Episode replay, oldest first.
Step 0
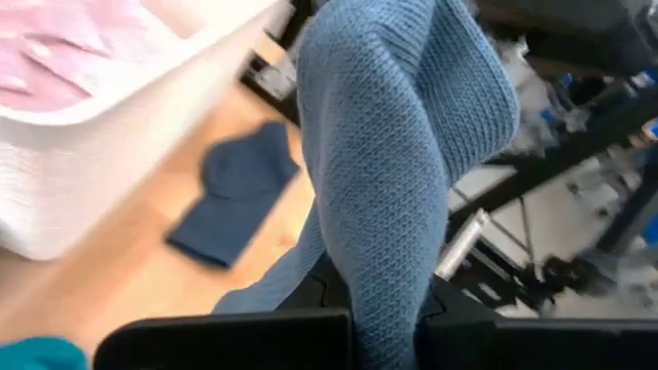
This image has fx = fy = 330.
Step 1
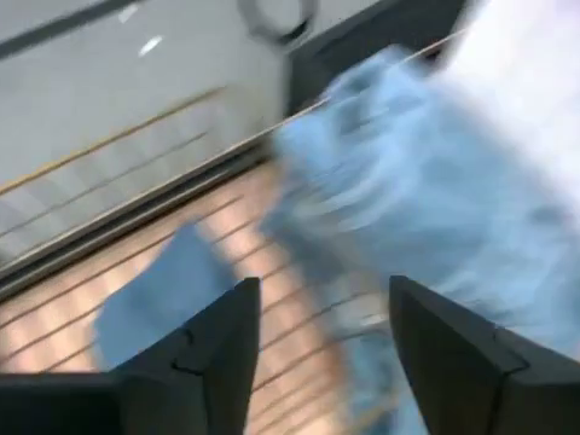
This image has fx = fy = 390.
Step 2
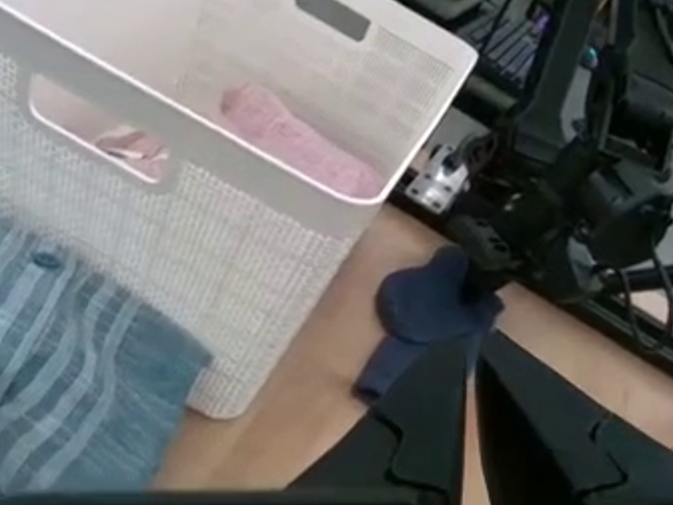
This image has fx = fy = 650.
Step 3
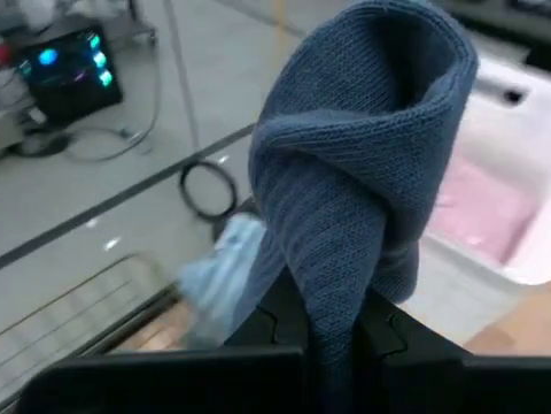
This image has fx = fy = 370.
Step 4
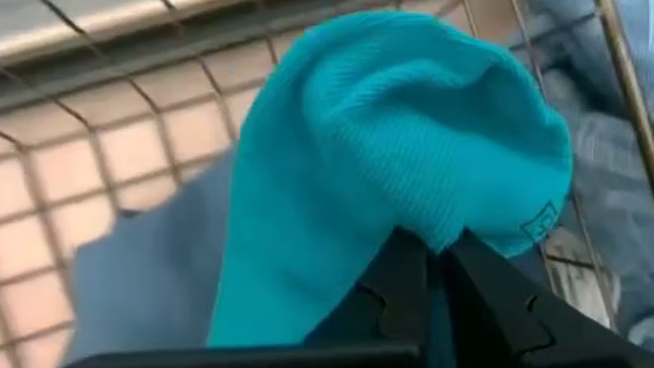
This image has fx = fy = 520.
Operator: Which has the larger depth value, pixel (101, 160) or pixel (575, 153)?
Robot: pixel (101, 160)
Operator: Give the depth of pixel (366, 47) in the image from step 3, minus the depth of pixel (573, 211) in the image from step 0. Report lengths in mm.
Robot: -4027mm
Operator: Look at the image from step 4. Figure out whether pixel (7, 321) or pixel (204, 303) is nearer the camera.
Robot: pixel (204, 303)
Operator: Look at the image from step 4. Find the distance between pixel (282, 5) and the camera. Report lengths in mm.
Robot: 225mm
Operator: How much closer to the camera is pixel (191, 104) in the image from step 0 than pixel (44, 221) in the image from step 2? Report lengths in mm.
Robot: 60mm
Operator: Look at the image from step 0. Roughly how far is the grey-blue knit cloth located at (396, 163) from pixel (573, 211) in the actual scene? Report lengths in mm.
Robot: 5040mm
